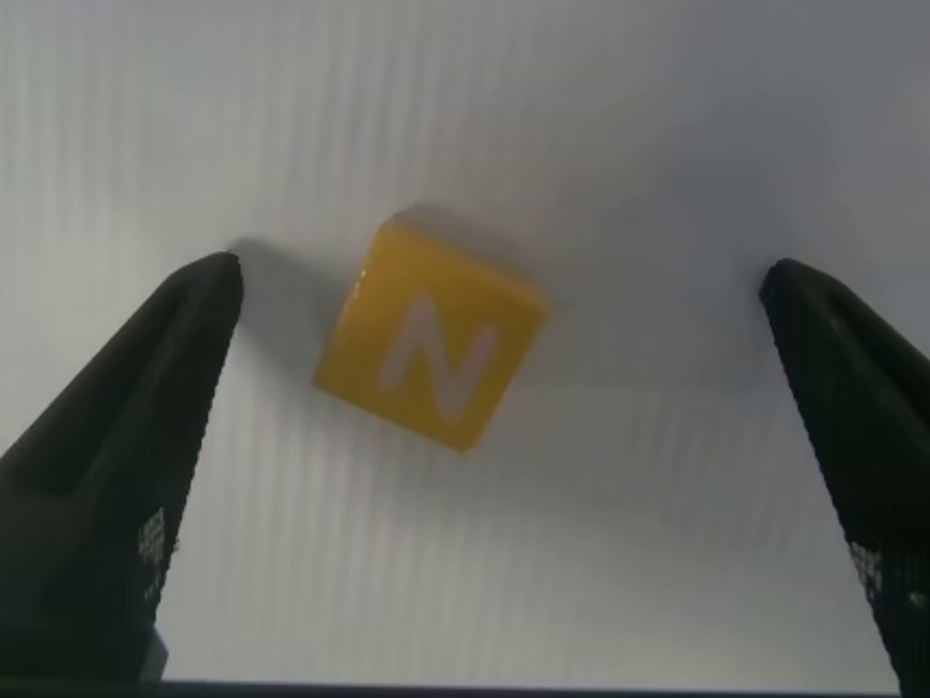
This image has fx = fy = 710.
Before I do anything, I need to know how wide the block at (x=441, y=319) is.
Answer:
2.9 centimetres
